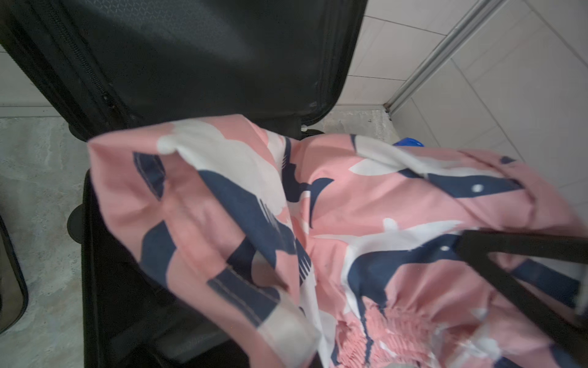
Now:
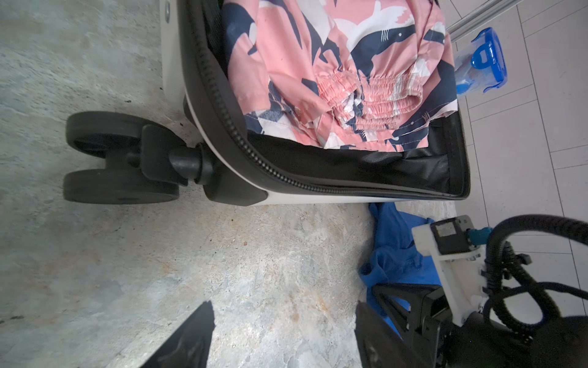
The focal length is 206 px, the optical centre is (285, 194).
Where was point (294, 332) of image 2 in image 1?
out of view
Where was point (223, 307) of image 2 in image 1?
out of view
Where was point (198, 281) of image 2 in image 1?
out of view
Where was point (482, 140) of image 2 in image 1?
hidden
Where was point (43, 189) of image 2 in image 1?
out of view
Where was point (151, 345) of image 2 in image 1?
out of view
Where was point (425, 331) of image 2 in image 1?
out of view
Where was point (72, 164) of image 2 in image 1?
out of view
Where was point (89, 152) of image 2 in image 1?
out of view
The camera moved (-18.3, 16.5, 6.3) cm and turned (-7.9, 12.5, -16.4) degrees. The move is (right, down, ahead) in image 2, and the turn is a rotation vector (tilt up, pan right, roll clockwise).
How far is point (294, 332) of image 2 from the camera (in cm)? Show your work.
Same point in image 1: out of view, so can't triangulate
Depth ≈ 21.6 cm
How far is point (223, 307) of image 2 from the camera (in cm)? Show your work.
Same point in image 1: out of view, so can't triangulate
Depth ≈ 17.9 cm
